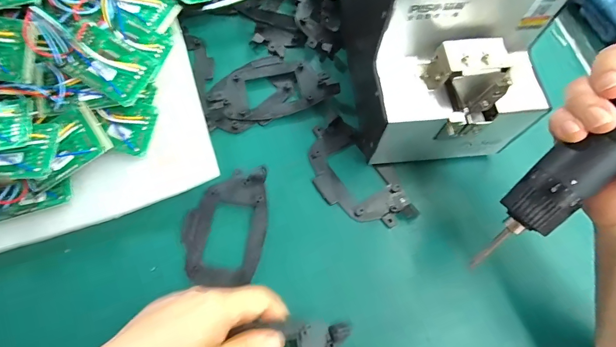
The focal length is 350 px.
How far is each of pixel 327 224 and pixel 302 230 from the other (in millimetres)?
24

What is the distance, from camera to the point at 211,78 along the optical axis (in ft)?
1.179

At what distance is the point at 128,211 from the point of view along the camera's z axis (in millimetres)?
294

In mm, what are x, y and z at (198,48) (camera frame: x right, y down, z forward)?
(-120, -137, 379)

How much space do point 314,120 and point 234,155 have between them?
0.088m

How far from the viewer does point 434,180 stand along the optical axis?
0.327 metres

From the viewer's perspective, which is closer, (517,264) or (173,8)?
(517,264)

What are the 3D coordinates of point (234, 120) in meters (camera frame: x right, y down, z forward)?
(-0.073, -0.052, 0.341)

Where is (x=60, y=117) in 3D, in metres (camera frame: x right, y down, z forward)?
(-0.216, -0.048, 0.294)

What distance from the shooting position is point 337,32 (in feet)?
1.291

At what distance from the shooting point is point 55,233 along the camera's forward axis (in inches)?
11.20

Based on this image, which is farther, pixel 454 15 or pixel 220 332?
pixel 454 15

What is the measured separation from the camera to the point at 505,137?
0.300m

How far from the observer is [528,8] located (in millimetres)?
250

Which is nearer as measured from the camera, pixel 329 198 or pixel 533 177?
pixel 533 177

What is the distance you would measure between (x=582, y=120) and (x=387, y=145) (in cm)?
14.4

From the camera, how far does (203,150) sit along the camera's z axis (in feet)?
0.987

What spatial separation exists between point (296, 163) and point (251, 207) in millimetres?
58

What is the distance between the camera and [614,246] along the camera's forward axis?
0.721ft

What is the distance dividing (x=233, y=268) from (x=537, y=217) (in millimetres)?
219

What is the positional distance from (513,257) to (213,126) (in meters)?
0.294

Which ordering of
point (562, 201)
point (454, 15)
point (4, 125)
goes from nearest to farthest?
point (562, 201)
point (454, 15)
point (4, 125)

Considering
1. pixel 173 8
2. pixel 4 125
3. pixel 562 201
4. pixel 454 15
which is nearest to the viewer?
pixel 562 201
